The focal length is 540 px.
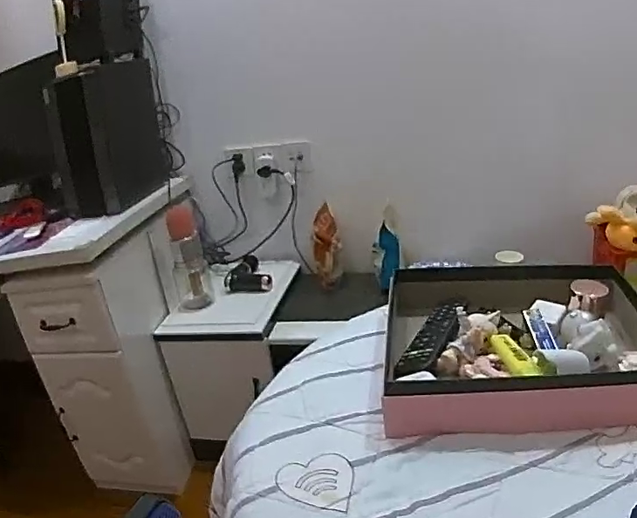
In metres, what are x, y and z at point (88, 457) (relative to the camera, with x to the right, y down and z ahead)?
(-0.662, 0.521, 1.338)

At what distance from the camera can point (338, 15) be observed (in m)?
1.307

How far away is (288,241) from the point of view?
1.571 m

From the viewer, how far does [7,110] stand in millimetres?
1407

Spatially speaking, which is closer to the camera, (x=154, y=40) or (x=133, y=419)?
(x=133, y=419)

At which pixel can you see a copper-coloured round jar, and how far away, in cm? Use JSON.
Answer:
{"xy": [591, 296], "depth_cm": 53.3}

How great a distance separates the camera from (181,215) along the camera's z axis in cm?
127.8

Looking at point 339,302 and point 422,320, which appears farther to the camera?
point 339,302

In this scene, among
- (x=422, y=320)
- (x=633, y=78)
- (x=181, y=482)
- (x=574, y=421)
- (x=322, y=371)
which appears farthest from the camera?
(x=181, y=482)

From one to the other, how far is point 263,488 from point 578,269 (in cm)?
44.6

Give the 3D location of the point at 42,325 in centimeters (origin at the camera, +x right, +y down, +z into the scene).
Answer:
(-66.5, 13.3, 116.3)

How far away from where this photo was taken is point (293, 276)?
1490mm

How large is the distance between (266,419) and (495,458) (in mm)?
216

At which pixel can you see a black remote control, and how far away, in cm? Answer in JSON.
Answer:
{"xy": [428, 343], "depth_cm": 54.3}

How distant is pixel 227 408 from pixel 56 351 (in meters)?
0.472

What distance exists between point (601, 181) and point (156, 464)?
1420 millimetres

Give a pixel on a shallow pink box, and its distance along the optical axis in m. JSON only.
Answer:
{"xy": [537, 408], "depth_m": 0.418}

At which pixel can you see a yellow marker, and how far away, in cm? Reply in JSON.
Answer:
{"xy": [515, 353], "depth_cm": 47.9}

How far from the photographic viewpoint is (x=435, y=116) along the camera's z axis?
1357 millimetres

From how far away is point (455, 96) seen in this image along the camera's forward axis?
4.349ft

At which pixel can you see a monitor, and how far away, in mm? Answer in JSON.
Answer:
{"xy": [4, 129], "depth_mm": 1429}

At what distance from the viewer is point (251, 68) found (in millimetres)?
1407

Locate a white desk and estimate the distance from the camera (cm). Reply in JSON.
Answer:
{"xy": [65, 260], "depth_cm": 108.3}
